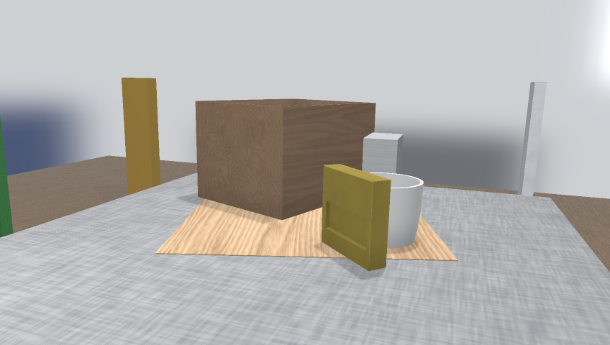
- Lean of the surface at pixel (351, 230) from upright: 0°
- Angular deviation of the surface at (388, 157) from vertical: 0°
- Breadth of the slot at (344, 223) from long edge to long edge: 3.6 cm
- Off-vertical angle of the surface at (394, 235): 8°
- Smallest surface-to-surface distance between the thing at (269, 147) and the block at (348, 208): 10.6 cm
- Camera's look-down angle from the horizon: 11°
